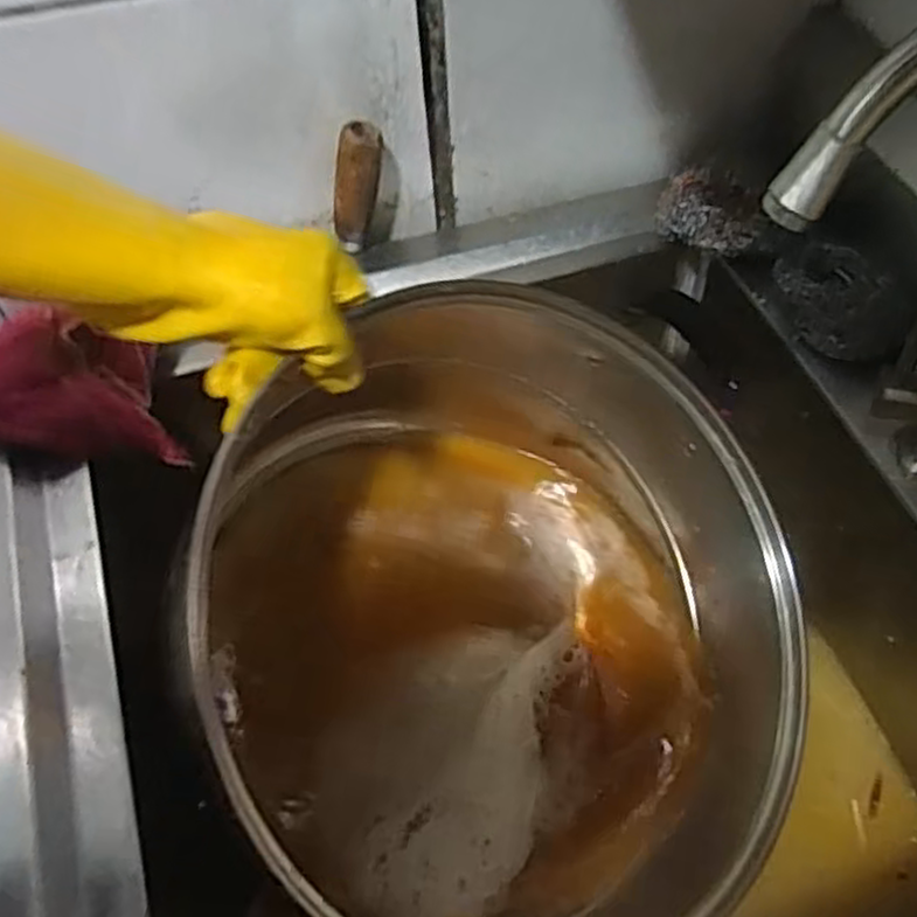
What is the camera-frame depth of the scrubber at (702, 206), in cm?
67.4
